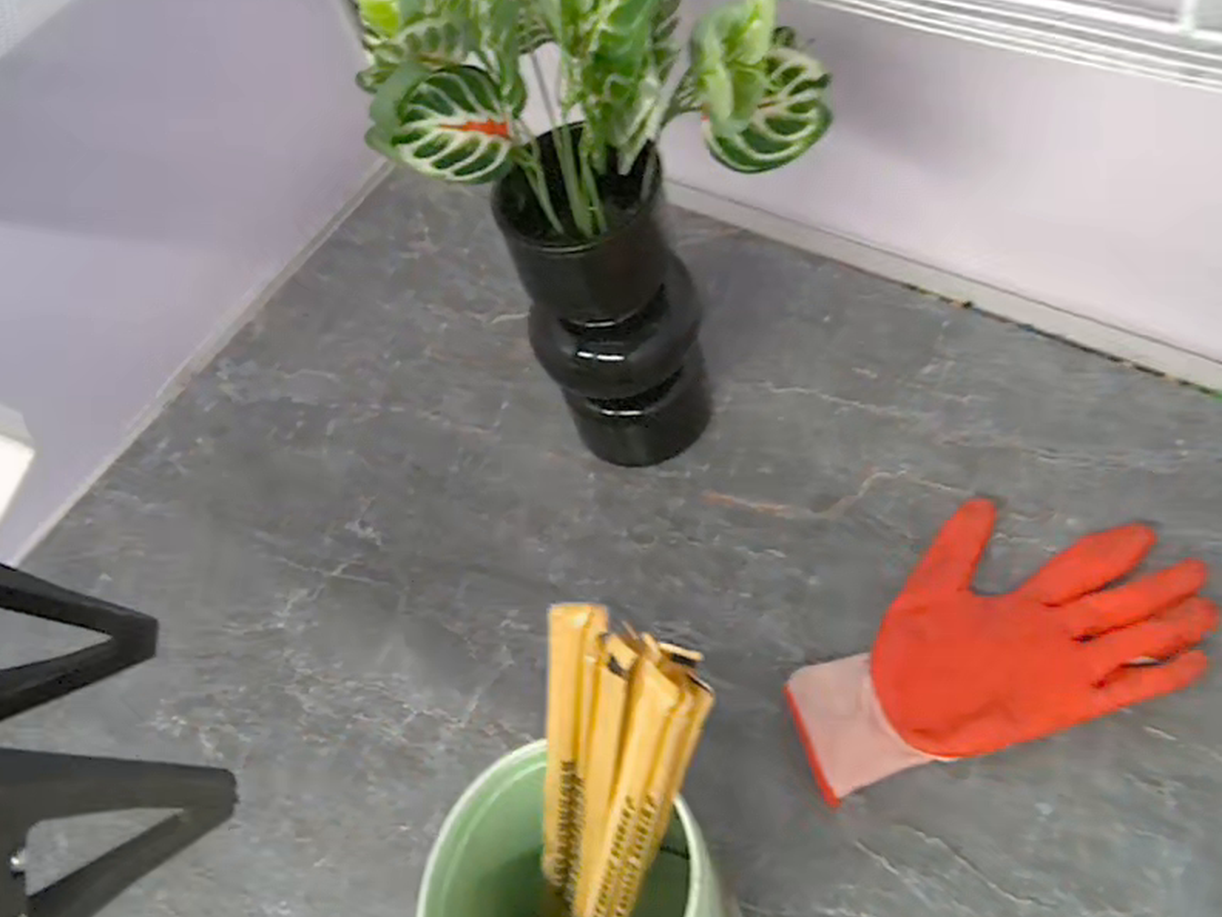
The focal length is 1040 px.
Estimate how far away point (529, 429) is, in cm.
69.3
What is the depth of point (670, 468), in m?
0.657
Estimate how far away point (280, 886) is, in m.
0.559
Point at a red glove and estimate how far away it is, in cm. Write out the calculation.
Location: (974, 676)
Edges: (787, 695), (1126, 577)
Apparent span = sqrt((1126 - 787)^2 + (695 - 577)^2) = 359 px
Actual span ≈ 19.4 cm
Depth = focal length * actual span / apparent span = 1040 * 19.4 / 359 = 56.2 cm
